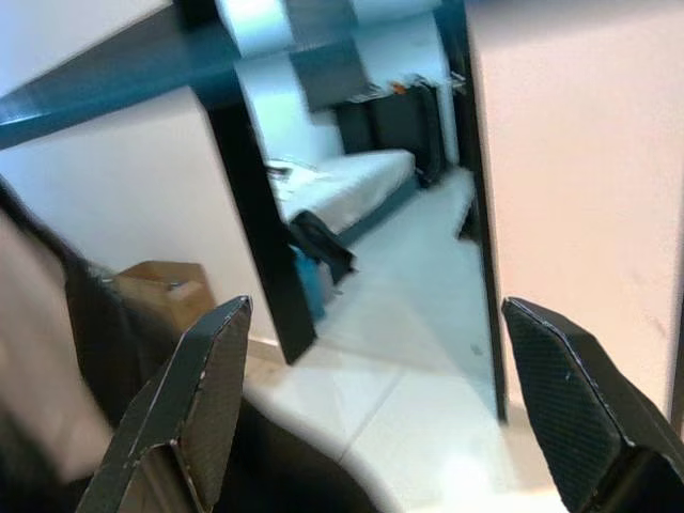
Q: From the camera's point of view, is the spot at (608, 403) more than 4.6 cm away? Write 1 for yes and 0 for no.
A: 1
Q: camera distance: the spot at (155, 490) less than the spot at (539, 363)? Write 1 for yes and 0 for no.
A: 1
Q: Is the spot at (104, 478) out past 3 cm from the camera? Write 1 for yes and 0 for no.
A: 1
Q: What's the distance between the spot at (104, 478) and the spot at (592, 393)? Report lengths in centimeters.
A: 8.2 cm.
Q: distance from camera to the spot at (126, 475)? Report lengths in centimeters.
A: 6.5 cm.
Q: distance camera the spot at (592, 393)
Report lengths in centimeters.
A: 7.4 cm.
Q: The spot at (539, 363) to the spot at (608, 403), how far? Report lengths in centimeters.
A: 2.0 cm.
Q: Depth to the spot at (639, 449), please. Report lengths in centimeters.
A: 6.5 cm.
